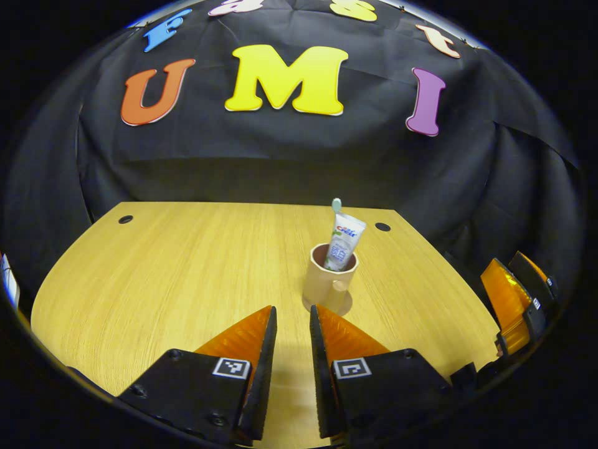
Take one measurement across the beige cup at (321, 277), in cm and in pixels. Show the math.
Physical span ≈ 6.3 cm
Edge pixels: (305, 275), (349, 282)
Apparent span = √((349 - 305)² + (282 - 275)²) = 45 px
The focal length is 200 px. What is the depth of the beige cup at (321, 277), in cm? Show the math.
Depth = focal length × physical span / apparent span = 200 × 6.3 / 45 = 28.0 cm
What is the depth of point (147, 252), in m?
0.348
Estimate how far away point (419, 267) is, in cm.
39.4
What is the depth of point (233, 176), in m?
0.535
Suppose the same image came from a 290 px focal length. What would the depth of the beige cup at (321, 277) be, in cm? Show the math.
Depth = focal length × physical span / apparent span = 290 × 6.3 / 45 = 40.6 cm
